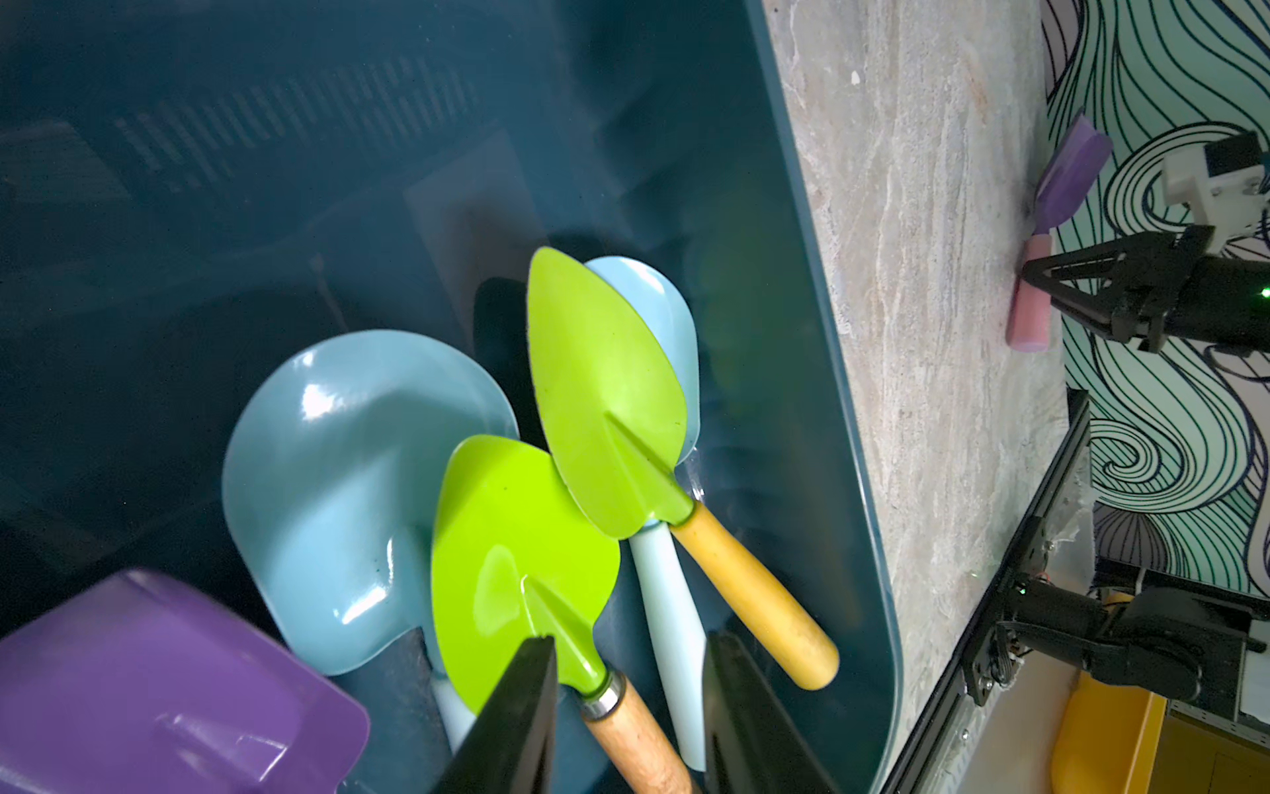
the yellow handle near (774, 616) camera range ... 187 mm
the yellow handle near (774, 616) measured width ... 22 mm
